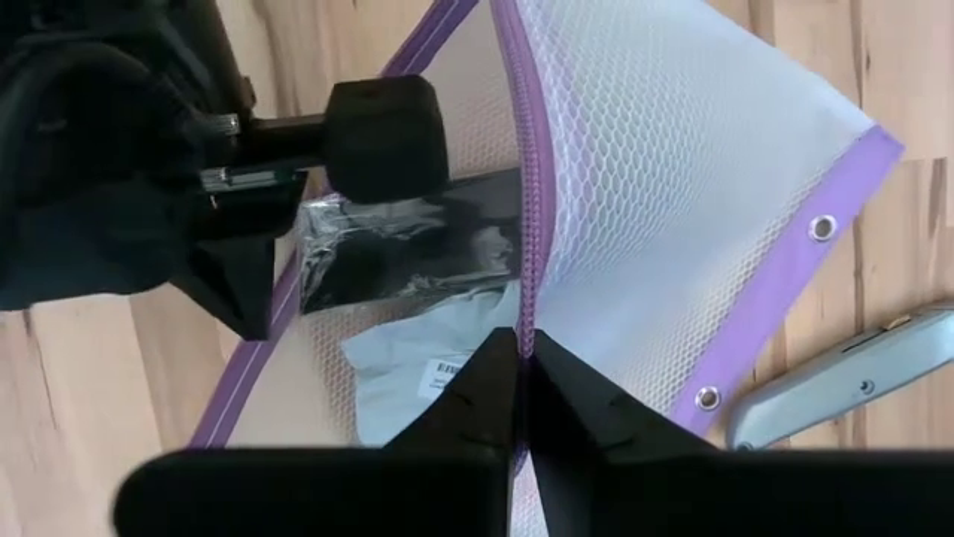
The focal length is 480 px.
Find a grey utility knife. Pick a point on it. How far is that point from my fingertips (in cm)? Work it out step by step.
Where the fingertips would meet: pixel (522, 351), depth ≈ 10.9 cm
Grey utility knife: pixel (842, 372), depth ≈ 24.8 cm
Forward = object depth - fingertip depth = 24.8 - 10.9 = 13.9 cm
Right of the fingertips ≈ 18.1 cm
Down from the fingertips ≈ 3.5 cm
Straight-line distance = √(forward² + right² + down²) = √(13.9² + 18.1² + 3.5²) = 23.1 cm
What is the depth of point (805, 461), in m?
0.034
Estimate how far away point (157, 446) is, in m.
0.265
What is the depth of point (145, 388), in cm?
26.1
